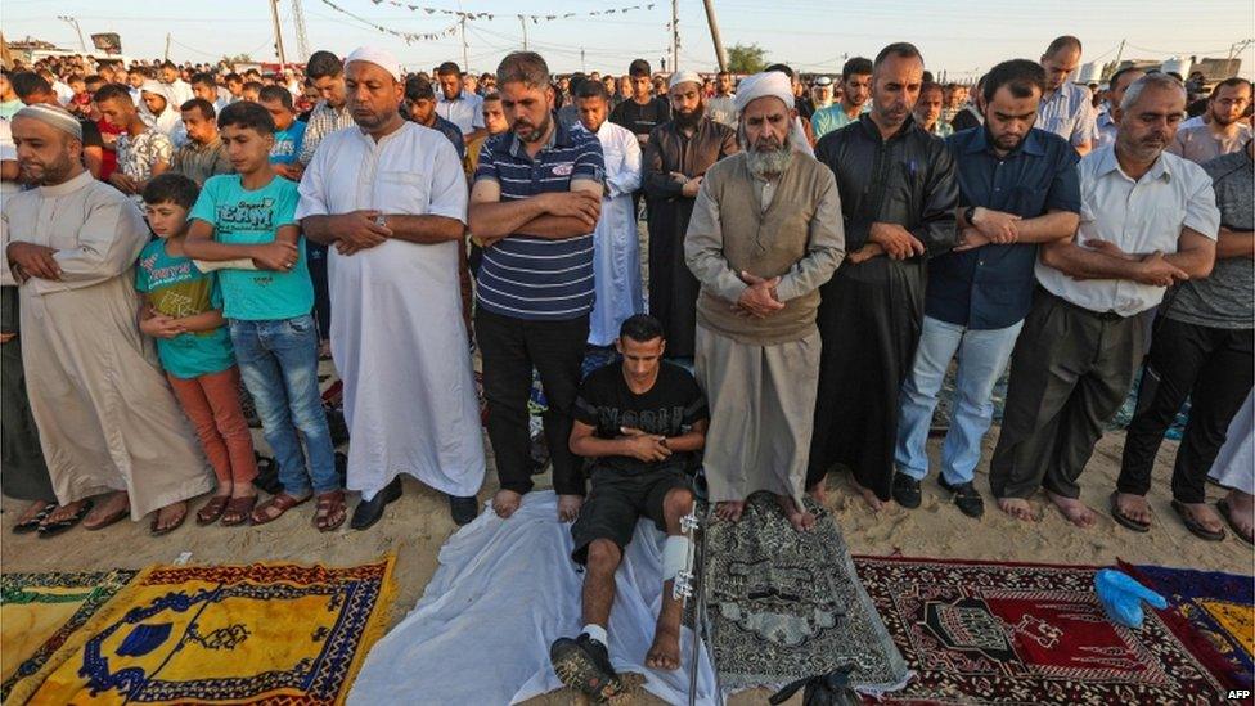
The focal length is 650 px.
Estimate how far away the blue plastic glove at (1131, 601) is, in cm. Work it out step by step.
Endpoints: (1099, 569), (1164, 609)
Real span ≈ 32.9 cm
Apparent span = √((1164 - 1099)² + (609 - 569)²) = 76 px
Depth = focal length × real span / apparent span = 650 × 32.9 / 76 = 281.4 cm
